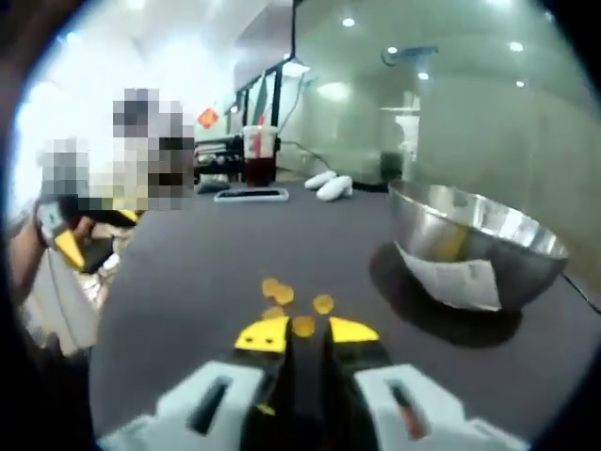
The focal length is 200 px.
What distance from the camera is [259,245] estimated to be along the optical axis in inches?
9.30

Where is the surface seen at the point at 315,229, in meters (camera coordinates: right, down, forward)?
(0.021, 0.005, 0.288)

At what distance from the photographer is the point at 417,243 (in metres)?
0.114

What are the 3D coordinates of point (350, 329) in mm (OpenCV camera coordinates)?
(26, 54, 90)

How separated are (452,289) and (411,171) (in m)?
0.581

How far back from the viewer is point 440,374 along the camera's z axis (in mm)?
74

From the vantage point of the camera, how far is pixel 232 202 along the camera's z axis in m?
0.403

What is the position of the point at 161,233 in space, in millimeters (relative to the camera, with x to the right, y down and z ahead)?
(-214, 12, 251)

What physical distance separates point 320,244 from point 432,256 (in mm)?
153

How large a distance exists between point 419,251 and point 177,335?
176 millimetres

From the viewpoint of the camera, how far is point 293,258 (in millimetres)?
211

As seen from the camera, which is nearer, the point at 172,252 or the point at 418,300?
the point at 418,300

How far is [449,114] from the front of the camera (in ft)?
1.240

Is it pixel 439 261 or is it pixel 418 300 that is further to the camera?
pixel 418 300

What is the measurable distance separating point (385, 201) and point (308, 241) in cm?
31.1

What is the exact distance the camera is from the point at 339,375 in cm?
5.9

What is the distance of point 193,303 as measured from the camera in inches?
5.32

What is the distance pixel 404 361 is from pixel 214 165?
5.738 feet

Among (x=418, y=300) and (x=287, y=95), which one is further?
(x=287, y=95)

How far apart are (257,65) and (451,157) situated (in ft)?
2.574

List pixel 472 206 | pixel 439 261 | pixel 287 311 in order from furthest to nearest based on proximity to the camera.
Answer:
1. pixel 472 206
2. pixel 287 311
3. pixel 439 261

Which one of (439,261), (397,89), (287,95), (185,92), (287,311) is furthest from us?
(185,92)

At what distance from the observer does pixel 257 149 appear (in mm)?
532
